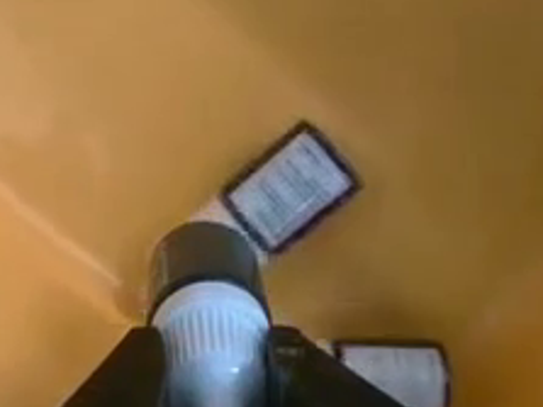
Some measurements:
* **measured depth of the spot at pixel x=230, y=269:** 11.3 centimetres
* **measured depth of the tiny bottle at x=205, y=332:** 10.1 centimetres
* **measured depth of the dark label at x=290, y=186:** 16.9 centimetres
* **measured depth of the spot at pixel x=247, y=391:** 9.9 centimetres
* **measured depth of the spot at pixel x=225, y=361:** 9.9 centimetres
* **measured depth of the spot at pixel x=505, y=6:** 17.2 centimetres
